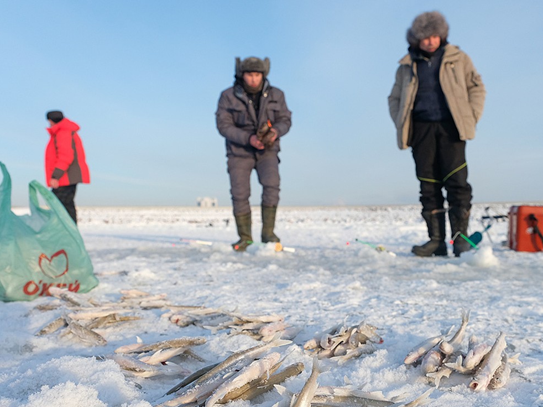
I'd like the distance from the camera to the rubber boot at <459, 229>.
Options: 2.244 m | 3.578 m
3.578 m
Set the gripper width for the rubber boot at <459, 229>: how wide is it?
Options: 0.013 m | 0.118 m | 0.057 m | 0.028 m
0.118 m
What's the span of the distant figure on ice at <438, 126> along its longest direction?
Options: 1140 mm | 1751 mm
1751 mm
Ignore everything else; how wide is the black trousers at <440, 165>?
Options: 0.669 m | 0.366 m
0.366 m
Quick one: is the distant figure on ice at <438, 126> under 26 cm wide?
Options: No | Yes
No
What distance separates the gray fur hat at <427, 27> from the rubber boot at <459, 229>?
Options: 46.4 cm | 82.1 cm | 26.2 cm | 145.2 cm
145.2 cm
